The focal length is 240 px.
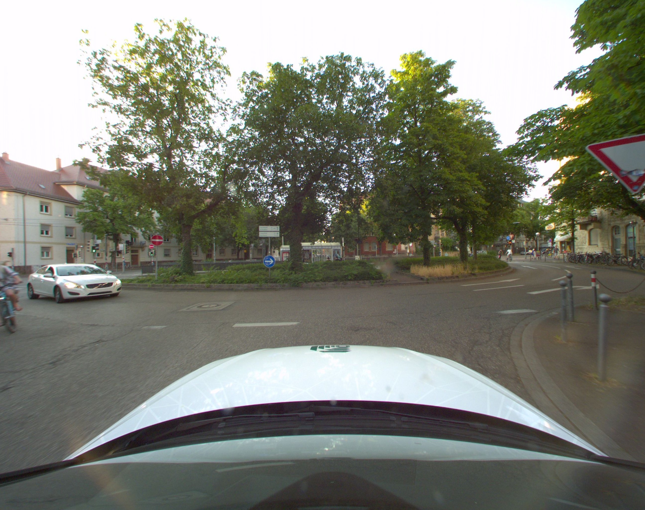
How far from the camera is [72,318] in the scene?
6.54 m

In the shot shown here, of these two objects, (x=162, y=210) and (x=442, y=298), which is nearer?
(x=442, y=298)

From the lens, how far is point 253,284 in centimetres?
1160

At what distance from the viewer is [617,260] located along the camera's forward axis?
20.0 meters

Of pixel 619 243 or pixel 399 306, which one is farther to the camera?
pixel 619 243

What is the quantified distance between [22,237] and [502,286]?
49.4 meters

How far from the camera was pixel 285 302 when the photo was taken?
7.77 meters

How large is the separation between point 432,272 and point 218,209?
44.5 feet

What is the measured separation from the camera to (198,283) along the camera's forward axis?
12253 mm

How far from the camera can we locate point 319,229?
58.9 feet

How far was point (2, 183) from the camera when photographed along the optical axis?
96.3 ft

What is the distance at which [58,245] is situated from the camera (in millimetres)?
34191

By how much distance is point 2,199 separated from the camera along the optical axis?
28837 millimetres

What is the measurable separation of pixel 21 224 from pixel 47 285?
3410cm

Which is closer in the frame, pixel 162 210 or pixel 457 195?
pixel 457 195

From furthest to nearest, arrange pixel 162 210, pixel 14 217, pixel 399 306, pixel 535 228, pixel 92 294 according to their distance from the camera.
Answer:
1. pixel 535 228
2. pixel 14 217
3. pixel 162 210
4. pixel 92 294
5. pixel 399 306

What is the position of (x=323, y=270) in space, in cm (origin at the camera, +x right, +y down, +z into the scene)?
(-24, 99, 1450)

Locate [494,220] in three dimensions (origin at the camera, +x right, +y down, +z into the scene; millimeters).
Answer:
(14196, -2783, 20429)

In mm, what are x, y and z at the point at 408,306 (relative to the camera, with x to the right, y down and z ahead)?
(2330, 1493, 6903)

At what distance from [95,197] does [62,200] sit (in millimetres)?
3980

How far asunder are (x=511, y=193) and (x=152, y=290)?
971 inches

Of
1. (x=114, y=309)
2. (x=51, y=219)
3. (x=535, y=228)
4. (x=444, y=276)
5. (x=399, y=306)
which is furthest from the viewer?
(x=535, y=228)

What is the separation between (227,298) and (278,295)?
1904 millimetres
